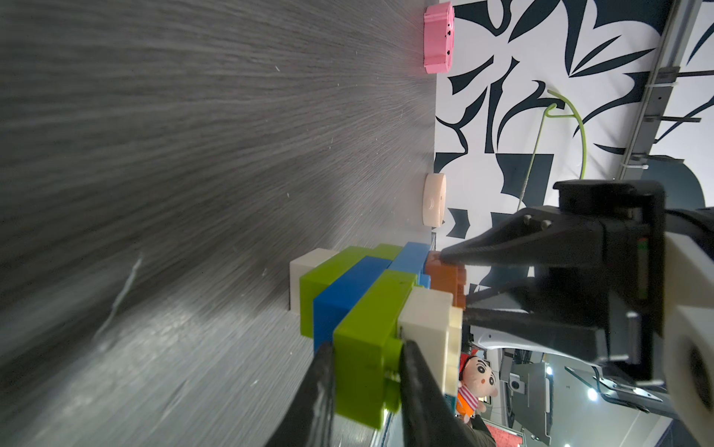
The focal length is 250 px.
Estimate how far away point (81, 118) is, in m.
0.07
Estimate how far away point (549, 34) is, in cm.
55.6
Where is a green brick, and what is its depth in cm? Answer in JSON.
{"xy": [368, 343], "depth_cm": 8.0}
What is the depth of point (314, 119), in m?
0.16
